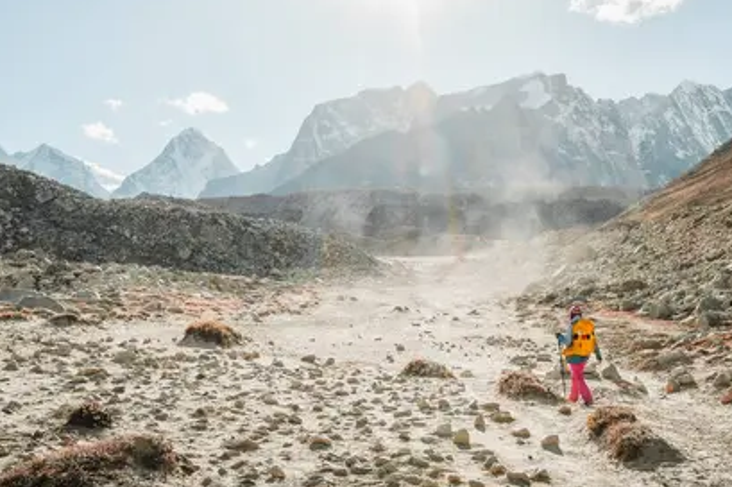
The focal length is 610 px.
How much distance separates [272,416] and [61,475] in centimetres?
509

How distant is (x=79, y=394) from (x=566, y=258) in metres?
51.1

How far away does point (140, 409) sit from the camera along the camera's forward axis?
41.8ft

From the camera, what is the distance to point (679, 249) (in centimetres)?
3849

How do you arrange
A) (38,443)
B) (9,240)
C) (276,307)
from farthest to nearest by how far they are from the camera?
(9,240) > (276,307) > (38,443)

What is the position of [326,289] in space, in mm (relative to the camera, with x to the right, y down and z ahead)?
(-3239, 3847, 52879)

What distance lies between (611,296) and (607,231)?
32.5 m

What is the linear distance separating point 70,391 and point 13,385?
1294 millimetres

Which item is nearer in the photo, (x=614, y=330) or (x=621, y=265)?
(x=614, y=330)

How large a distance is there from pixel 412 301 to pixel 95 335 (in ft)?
90.1

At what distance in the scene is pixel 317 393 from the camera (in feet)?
51.1

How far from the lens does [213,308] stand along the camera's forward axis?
1381 inches

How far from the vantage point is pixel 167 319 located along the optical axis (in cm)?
2910

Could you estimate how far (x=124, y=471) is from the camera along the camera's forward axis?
28.4 feet

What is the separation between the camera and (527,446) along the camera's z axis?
10983mm

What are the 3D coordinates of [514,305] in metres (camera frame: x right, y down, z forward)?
(10.24, 4.23, 41.34)

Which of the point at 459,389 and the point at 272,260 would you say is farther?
the point at 272,260

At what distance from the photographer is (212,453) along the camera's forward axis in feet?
33.7

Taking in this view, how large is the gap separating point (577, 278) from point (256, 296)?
22350mm

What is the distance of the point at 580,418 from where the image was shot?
12.8m

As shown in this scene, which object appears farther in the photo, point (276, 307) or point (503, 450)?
point (276, 307)

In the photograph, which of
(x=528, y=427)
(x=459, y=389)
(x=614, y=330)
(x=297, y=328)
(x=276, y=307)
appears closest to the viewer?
(x=528, y=427)

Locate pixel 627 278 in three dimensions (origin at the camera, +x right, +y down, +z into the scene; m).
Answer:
(15.61, 2.10, 35.23)
